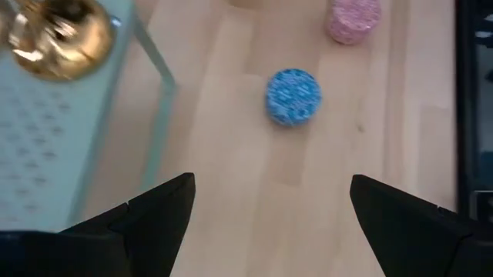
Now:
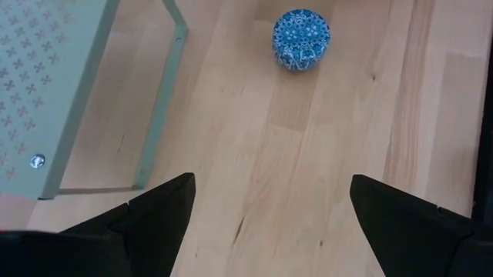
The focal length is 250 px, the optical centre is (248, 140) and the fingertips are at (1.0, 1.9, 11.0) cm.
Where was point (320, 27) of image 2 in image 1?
[312, 87]
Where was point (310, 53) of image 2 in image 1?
[303, 113]
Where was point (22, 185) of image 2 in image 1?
out of view
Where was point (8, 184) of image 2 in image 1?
out of view
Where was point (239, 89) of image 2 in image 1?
[233, 145]
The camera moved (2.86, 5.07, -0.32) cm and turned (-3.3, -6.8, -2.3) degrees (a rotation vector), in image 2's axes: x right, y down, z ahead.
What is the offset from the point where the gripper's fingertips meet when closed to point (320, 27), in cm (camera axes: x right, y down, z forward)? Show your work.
Match in image 1: (312, 87)
Lens distortion: small
Corrected for the turn = (312, 87) rotated by (3.3, 6.8, 2.3) degrees = (348, 73)
Parallax in y = 73 - 27 = 46 px
Pixels from centre = 73 - 140 = -67 px
Depth = (focal length * move down - pixels from centre * move ahead) / parallax = (250 * 5.07 - (-67) * (-0.32)) / 46 = (1267.5 - 21.44) / 46 = 1246.06 / 46 = 27.1 cm
Right of the camera ~ 7.9 cm
Down from the camera ~ -12.5 cm
Offset = (right, down, depth) - fingertips = (7.9, -12.5, 27.1) - (1.0, 1.9, 11.0) = (6.9, -14.4, 16.1) cm
Between the fingers? no
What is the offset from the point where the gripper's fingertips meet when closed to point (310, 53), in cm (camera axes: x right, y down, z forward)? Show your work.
Match in image 1: (303, 113)
Lens distortion: small
Corrected for the turn = (303, 113) rotated by (3.3, 6.8, 2.3) degrees = (337, 100)
Parallax in y = 100 - 53 = 47 px
Pixels from centre = 100 - 140 = -40 px
Depth = (focal length * move down - pixels from centre * move ahead) / parallax = (250 * 5.07 - (-40) * (-0.32)) / 47 = (1267.5 - 12.8) / 47 = 1254.7 / 47 = 26.7 cm
Right of the camera = (x - centre x) * depth / focal length = (310 - 248) * 26.7 / 250 = 6.6 cm
Down from the camera = (y - centre y) * depth / focal length = (53 - 140) * 26.7 / 250 = -9.3 cm
Offset = (right, down, depth) - fingertips = (6.6, -9.3, 26.7) - (1.0, 1.9, 11.0) = (5.6, -11.2, 15.7) cm
Between the fingers? no
